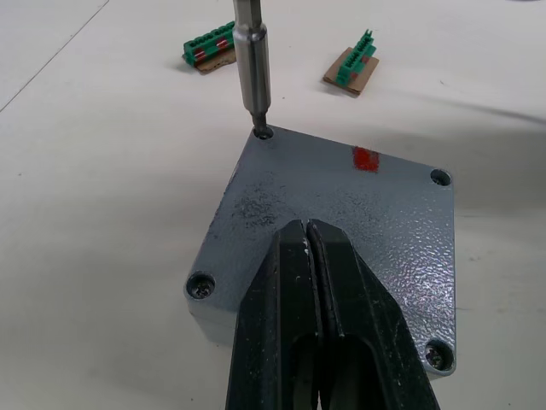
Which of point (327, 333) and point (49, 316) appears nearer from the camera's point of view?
point (327, 333)

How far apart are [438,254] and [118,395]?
11.6 centimetres

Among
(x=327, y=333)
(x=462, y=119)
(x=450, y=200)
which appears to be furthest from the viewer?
(x=462, y=119)

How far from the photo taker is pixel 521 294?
0.147 metres

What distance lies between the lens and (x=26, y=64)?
0.207 metres

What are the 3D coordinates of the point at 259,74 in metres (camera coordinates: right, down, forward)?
(-0.004, -0.039, 0.101)

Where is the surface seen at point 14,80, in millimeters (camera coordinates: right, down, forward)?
(-157, -74, 199)

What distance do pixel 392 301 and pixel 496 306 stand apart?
10.6cm

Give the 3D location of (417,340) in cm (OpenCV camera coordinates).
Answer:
(3.7, 3.5, 8.5)

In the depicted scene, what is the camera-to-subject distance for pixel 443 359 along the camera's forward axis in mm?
85

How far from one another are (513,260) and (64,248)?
0.672ft

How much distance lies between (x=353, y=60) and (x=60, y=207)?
0.615 ft

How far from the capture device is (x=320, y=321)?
0.061 metres

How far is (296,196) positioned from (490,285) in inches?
4.20

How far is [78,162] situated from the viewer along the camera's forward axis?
0.555 feet

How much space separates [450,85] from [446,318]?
19.3cm

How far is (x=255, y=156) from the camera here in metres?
0.114

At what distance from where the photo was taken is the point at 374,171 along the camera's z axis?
0.379ft

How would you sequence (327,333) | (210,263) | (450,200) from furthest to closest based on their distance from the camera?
1. (450,200)
2. (210,263)
3. (327,333)

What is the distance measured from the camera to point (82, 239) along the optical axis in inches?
5.75

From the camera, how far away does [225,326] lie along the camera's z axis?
0.097m

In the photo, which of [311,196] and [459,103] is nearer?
[311,196]

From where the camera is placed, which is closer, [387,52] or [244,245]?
[244,245]
